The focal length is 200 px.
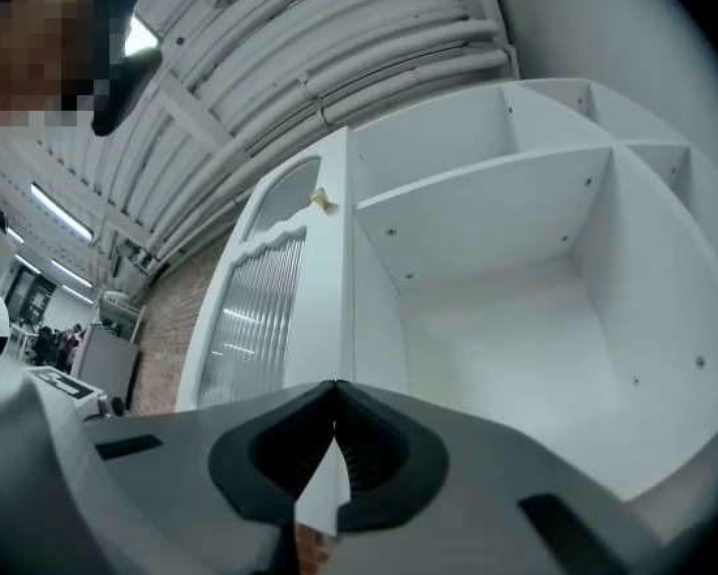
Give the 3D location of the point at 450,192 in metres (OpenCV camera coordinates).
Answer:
(0.118, -0.120, 0.228)

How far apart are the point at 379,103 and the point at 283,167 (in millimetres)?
775

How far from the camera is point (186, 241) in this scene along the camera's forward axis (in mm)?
1441

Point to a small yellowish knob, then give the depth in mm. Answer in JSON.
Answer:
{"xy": [325, 204], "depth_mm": 243}

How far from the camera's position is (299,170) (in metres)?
0.408

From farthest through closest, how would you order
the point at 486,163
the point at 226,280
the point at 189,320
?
1. the point at 189,320
2. the point at 226,280
3. the point at 486,163

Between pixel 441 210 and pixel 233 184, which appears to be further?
pixel 233 184

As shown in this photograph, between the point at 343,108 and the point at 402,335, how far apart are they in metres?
1.073

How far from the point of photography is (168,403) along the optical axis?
0.721 meters

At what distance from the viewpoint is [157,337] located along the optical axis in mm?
1189

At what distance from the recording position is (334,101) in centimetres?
80.8

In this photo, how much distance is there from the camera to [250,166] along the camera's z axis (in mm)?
997

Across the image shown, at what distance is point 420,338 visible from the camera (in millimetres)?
378

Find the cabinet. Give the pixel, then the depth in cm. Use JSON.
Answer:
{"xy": [507, 283], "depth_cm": 34.9}

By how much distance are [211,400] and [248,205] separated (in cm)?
44.1

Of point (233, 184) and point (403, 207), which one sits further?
point (233, 184)

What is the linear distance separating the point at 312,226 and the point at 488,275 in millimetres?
354

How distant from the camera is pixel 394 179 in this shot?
518mm

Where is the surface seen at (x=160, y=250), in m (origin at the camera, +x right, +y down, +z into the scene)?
(-2.156, -0.398, 1.525)
